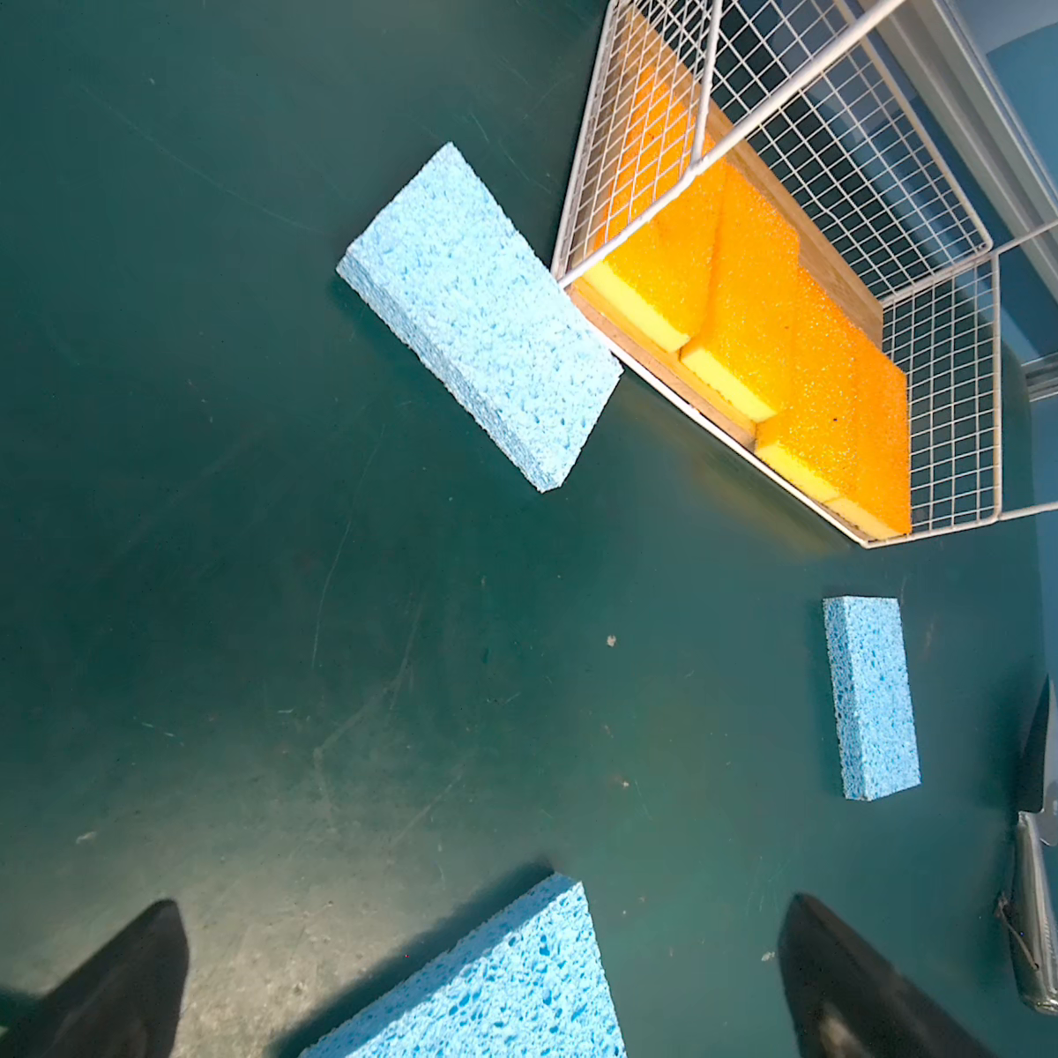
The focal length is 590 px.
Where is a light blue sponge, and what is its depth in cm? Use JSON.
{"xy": [443, 266], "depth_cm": 22.9}
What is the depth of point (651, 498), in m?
0.30
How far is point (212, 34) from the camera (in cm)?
20.5
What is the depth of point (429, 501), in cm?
23.1
